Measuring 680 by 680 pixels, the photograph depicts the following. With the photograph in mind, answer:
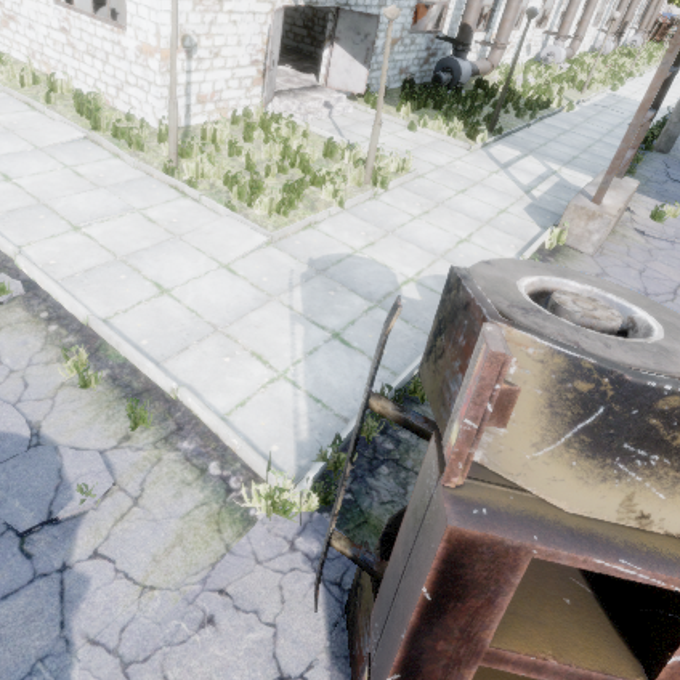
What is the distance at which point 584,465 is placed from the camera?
89.1 inches

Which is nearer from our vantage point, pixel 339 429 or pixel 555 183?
pixel 339 429

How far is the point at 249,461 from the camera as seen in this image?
4819 mm

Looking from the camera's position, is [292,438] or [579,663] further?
[292,438]

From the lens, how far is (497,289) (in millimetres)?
2698

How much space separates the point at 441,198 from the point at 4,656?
31.6ft

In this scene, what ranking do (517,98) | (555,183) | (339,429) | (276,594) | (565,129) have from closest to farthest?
1. (276,594)
2. (339,429)
3. (555,183)
4. (565,129)
5. (517,98)

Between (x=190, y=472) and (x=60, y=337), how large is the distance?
2291 millimetres

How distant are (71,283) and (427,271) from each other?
5122 mm

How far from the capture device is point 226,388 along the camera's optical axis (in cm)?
550

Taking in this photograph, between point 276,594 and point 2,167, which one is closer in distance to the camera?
point 276,594

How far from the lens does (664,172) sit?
1501 centimetres

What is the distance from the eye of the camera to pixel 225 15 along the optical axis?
33.9 ft

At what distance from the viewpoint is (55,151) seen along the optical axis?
8971 millimetres

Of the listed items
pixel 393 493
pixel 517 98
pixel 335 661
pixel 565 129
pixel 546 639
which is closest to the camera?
pixel 546 639

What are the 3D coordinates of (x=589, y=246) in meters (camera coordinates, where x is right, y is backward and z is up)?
(4.60, -9.56, 1.78)

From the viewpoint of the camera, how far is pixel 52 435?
4682 mm

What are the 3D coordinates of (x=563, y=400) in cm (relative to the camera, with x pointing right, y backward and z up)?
(91, -220, -23)

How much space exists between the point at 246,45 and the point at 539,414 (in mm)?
11973

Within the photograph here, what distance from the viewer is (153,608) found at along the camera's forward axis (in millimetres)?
3862

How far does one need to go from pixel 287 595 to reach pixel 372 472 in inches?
53.9

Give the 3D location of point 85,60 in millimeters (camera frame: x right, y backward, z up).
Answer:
(-6025, -11104, 6625)

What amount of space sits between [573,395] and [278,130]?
396 inches
